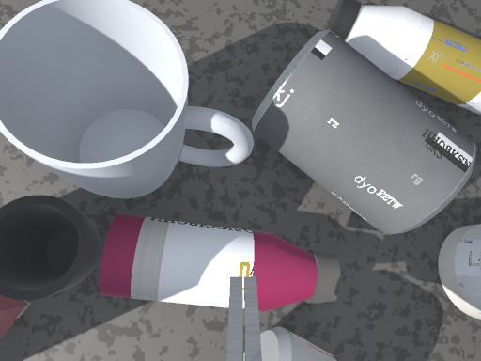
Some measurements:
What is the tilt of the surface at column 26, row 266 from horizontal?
83 deg
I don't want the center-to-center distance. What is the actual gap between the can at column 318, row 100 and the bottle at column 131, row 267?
3 centimeters
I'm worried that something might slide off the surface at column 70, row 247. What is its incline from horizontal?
0 deg
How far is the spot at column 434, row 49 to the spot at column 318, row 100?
12 centimeters
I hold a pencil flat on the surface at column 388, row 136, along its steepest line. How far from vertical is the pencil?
70 deg
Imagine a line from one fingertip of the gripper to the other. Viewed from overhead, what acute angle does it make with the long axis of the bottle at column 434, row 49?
20 deg
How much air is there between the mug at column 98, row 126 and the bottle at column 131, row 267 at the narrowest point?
1 centimeter
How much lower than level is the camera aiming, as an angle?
74 deg
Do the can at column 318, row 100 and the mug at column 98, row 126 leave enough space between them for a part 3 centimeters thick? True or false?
false
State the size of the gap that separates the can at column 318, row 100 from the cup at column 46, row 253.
10 centimeters
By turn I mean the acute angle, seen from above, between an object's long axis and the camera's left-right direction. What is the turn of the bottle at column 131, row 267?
6 deg
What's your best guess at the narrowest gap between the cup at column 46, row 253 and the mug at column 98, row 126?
1 centimeter
